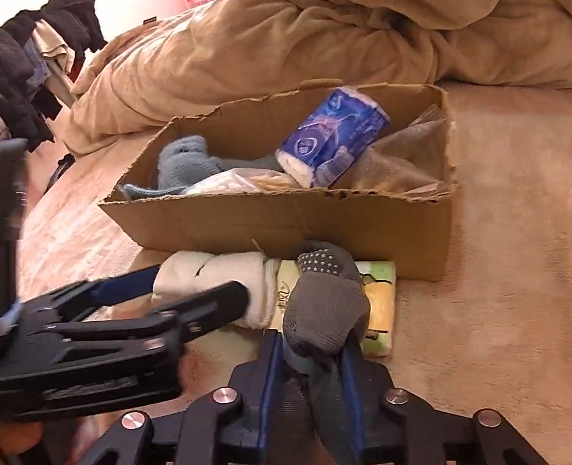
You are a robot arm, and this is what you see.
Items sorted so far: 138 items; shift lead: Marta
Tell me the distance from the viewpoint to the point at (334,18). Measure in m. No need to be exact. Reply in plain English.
Roughly 0.32m from the viewpoint.

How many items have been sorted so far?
138 items have been sorted so far.

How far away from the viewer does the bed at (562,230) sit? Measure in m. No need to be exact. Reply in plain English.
About 0.14m from the camera.

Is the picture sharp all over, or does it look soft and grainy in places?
It looks a little soft and grainy in places.

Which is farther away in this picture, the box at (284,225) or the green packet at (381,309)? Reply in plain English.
My answer is the box.

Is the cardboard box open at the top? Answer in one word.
Yes

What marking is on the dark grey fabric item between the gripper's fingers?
Small pale dots

